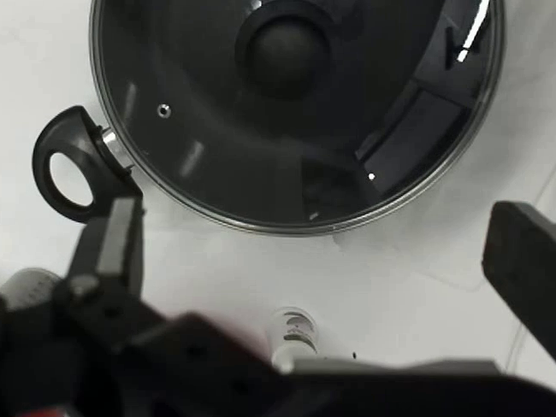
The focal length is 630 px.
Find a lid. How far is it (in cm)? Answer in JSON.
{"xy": [298, 28], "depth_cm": 33.3}
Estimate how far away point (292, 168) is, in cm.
46.8
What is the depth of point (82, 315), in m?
0.107
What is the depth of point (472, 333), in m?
0.550
